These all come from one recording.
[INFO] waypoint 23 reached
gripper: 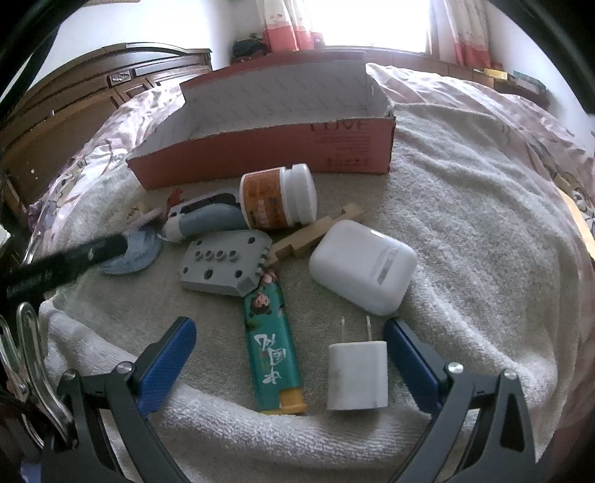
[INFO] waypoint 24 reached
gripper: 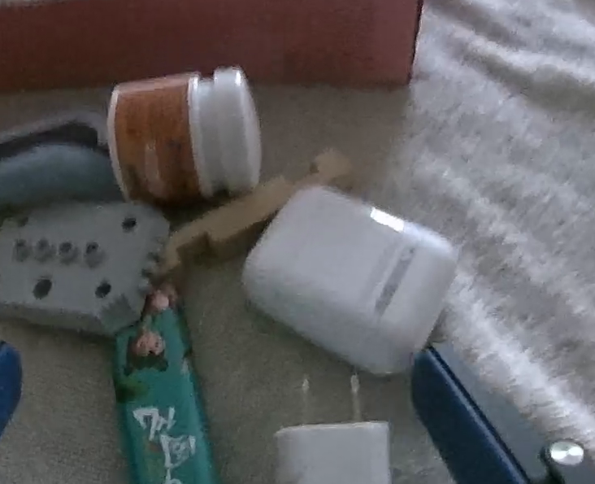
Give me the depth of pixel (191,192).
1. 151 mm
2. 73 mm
1
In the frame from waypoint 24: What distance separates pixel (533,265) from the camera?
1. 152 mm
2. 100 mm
1
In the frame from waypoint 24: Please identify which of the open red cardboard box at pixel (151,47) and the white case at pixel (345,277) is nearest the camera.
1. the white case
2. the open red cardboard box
1
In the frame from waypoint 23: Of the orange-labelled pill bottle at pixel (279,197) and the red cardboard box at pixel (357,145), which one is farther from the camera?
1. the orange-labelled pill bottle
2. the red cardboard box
2
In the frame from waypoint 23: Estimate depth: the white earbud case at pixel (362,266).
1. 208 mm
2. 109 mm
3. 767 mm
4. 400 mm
2
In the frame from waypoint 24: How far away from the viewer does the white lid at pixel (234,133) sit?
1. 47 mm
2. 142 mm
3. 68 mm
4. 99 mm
2
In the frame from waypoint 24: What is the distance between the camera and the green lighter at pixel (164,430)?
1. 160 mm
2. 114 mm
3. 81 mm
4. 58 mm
2
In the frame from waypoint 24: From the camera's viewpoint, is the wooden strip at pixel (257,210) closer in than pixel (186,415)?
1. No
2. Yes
1
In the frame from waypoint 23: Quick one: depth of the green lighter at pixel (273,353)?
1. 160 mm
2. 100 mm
2
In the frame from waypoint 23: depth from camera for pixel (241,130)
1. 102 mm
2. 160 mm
2
